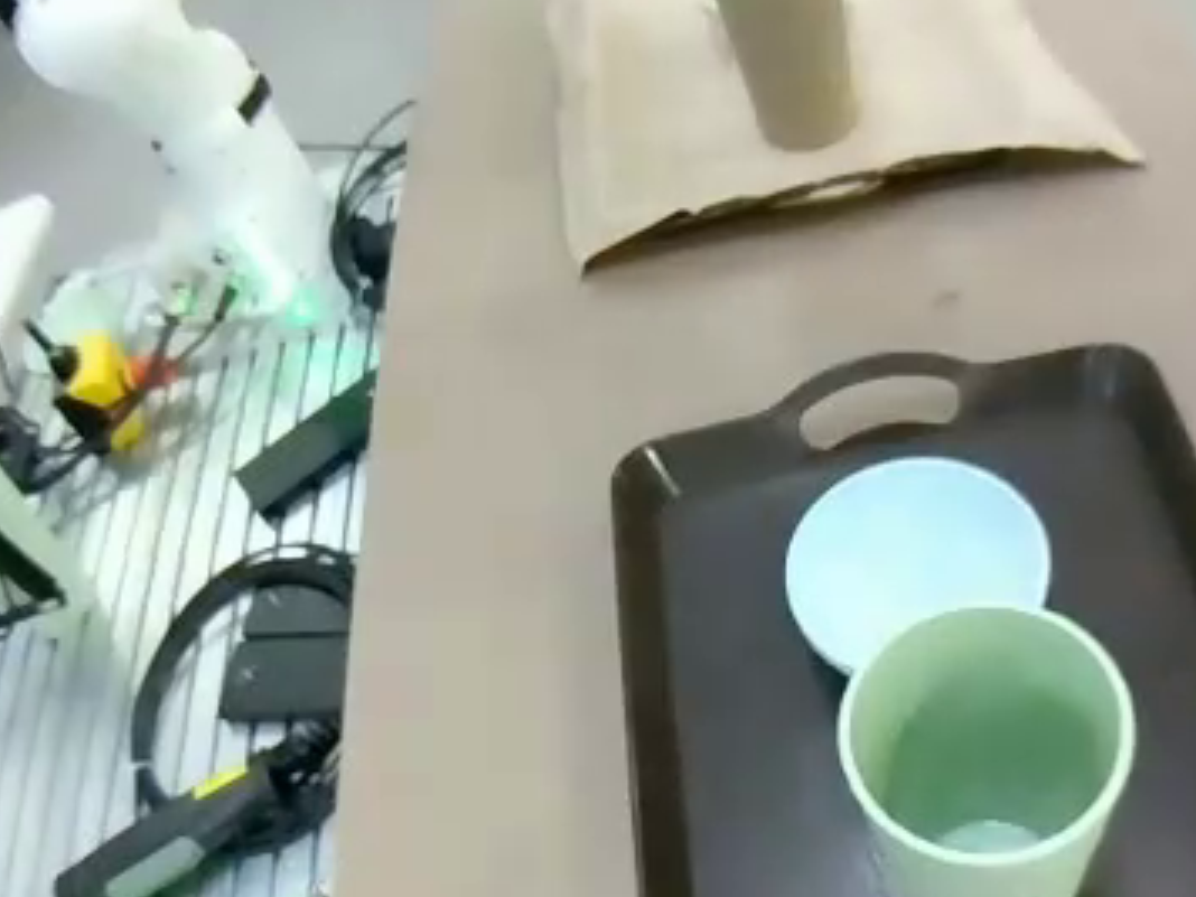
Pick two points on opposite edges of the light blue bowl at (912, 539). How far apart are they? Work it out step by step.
Physical span ≈ 11.6 cm
Edge pixels: (786, 596), (1033, 509)
Span in the image = √((1033 - 786)² + (596 - 509)²) = 262 px
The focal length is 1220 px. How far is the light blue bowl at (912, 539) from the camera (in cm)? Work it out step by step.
Depth = focal length × physical span / span in the image = 1220 × 11.6 / 262 = 54.0 cm
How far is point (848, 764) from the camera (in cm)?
36.2
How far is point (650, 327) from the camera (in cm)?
73.5
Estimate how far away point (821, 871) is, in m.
0.52
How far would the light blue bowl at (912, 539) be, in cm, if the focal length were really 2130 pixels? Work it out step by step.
Depth = focal length × physical span / span in the image = 2130 × 11.6 / 262 = 94.3 cm
